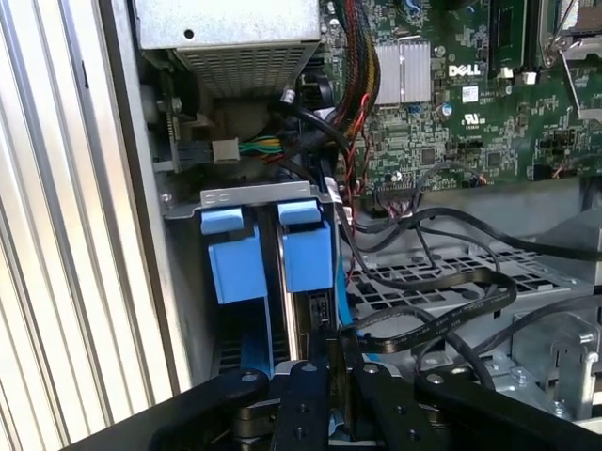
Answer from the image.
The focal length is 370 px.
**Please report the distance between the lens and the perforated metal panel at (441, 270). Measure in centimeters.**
Approximately 29.2 centimetres.

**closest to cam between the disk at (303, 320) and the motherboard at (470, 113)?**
It looks like the disk is nearer.

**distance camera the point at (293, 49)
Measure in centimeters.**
Around 13.9 centimetres.

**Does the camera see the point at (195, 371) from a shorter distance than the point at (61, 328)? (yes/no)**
Yes.

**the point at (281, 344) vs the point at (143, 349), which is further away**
The point at (143, 349) is further away.

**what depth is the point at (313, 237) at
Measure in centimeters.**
The depth is 15.7 centimetres.

